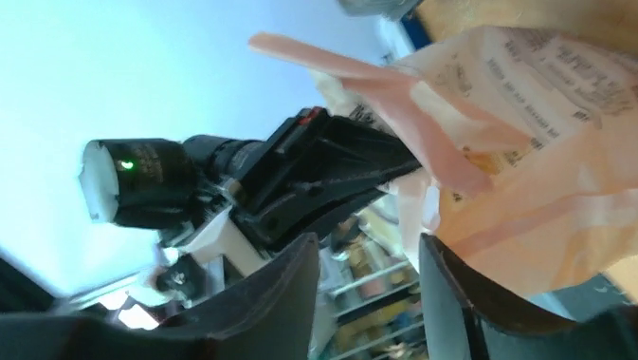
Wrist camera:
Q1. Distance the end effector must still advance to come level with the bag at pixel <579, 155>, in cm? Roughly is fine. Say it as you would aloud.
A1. six centimetres

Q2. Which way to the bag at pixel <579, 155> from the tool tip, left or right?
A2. right

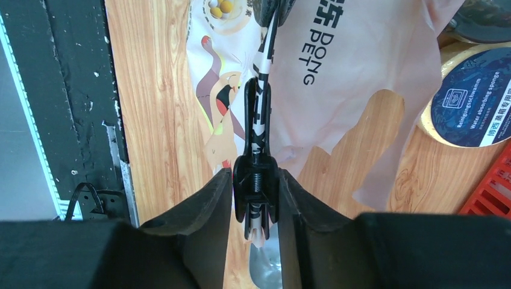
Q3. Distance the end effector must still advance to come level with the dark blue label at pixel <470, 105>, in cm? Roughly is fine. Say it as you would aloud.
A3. ten centimetres

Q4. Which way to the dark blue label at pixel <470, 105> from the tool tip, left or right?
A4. right

